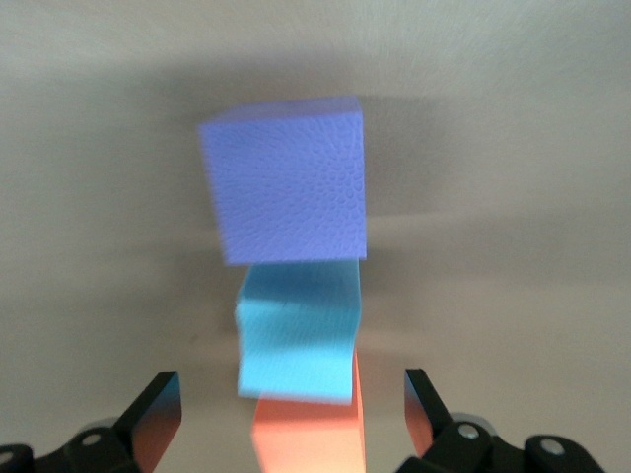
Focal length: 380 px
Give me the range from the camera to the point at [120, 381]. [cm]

30.1

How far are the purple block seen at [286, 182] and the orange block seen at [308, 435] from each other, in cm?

15.3

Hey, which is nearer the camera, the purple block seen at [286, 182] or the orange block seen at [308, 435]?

purple block

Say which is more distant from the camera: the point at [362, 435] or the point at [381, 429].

point at [381, 429]

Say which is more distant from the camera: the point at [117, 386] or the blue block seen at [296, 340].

point at [117, 386]

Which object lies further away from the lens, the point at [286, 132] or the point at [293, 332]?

point at [293, 332]

